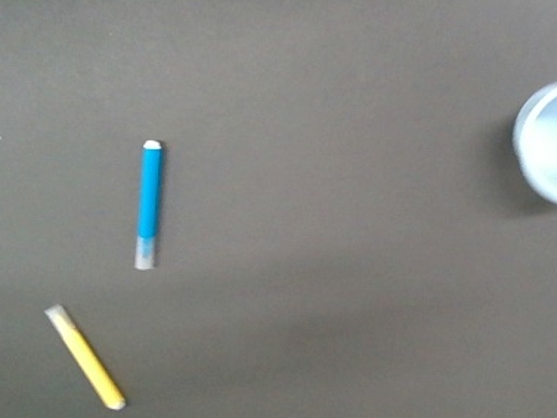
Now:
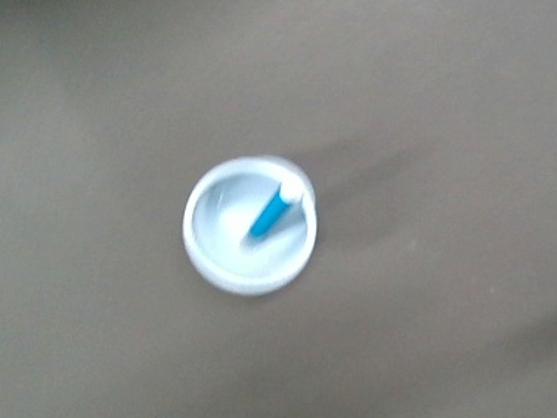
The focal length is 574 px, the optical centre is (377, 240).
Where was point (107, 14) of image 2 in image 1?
out of view
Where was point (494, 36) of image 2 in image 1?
out of view
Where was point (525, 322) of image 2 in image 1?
out of view
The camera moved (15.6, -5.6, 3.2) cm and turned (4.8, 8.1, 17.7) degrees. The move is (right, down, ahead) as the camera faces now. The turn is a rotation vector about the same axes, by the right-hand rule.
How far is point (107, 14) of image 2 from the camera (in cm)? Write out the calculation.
Same point in image 1: out of view, so can't triangulate
Depth by eye ≈ 45.3 cm
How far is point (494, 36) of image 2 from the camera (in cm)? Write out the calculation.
Same point in image 1: out of view, so can't triangulate
Depth by eye ≈ 48.2 cm
